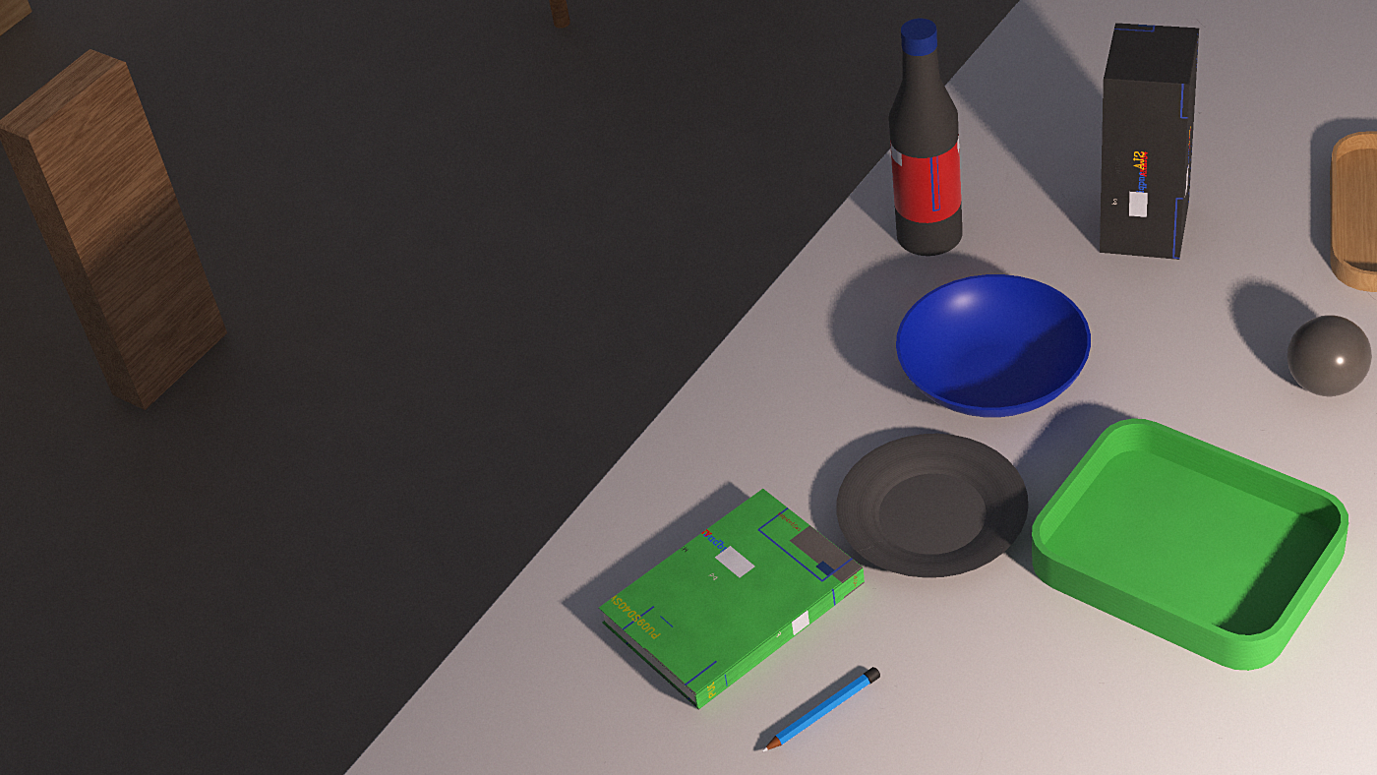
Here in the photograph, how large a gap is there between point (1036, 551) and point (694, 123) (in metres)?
1.88

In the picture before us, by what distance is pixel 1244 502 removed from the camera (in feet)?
5.68

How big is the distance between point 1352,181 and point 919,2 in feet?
5.64

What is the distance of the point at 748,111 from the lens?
3.47 meters

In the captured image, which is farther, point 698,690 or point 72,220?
point 72,220

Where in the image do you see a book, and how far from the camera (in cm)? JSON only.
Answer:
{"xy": [731, 597], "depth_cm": 170.3}

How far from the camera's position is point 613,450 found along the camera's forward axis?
117.71 inches

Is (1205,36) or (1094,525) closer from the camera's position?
(1094,525)

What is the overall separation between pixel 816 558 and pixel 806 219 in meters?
1.60

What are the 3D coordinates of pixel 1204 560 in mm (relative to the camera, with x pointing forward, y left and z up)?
(1695, -400, -134)

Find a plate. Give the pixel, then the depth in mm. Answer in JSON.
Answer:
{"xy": [931, 506], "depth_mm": 1765}

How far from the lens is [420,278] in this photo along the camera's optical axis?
129.35 inches

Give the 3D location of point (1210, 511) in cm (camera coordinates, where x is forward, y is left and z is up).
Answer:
(172.7, -41.3, -9.8)

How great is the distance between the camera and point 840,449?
1.82 metres

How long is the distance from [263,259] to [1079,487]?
6.253 ft

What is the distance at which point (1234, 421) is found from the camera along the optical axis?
179.5 centimetres

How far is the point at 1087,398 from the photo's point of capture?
183.2 centimetres

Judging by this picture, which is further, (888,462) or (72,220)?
(72,220)

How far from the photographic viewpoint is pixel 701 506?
70.84 inches
